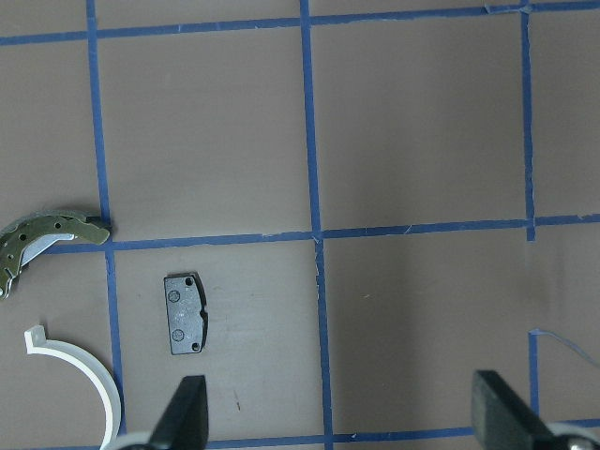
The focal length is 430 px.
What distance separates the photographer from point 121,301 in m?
0.502

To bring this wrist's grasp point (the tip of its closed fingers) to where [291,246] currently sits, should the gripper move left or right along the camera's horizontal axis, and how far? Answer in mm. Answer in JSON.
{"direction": "left", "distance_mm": 25}

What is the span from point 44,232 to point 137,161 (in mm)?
127

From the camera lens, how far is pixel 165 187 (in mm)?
496

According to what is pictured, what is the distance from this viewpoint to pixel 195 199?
19.55 inches

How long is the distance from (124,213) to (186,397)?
1.352 ft

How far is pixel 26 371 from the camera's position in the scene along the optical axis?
507 millimetres

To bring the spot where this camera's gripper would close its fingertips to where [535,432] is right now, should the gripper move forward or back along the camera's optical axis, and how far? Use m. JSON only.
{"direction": "back", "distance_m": 0.051}

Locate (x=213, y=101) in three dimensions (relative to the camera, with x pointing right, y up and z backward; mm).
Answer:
(-101, 141, -491)

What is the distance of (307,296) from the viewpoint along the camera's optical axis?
500 millimetres

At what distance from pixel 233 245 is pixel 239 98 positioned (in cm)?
16.6

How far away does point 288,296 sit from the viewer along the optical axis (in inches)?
19.71

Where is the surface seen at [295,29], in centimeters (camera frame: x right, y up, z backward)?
(-0.8, 22.1, -48.7)

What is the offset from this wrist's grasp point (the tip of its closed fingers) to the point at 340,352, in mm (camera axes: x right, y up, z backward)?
(32, -87, -343)

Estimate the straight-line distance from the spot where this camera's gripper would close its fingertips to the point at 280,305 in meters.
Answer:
0.345

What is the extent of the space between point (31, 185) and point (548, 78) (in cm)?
59.9

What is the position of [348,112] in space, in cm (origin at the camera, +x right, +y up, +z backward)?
(5.2, 12.9, -49.1)

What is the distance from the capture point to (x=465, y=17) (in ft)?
1.590

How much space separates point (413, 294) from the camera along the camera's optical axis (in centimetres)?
50.0

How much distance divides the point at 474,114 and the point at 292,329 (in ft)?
1.051

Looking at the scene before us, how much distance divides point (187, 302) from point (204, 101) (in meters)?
0.228

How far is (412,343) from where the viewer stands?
1.648ft
